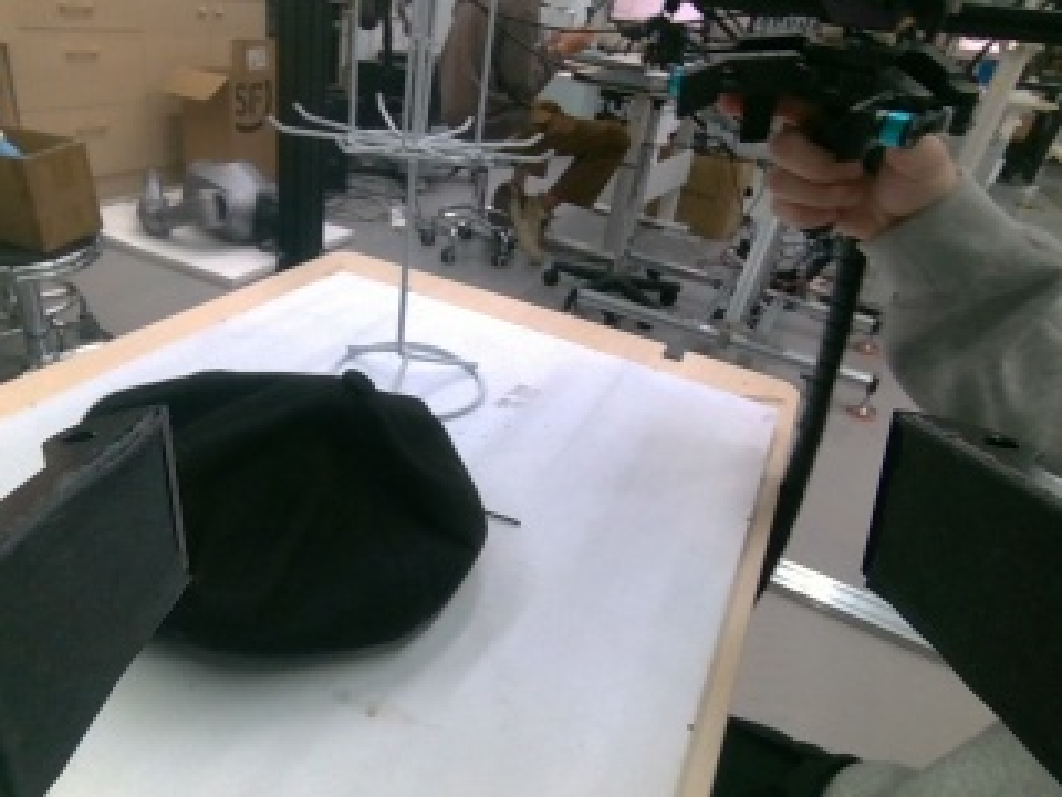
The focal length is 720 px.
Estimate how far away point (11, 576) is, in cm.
6.0
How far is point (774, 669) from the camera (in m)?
1.30
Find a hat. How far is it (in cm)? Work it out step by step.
Position in the image: (313, 499)
Opposite edges: (248, 373), (354, 646)
Apparent size = √((354 - 248)² + (646 - 373)²) = 293 px
Real size ≈ 15.2 cm
Distance = focal length · real size / apparent size = 720 · 15.2 / 293 = 37.4 cm
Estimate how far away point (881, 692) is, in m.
1.28
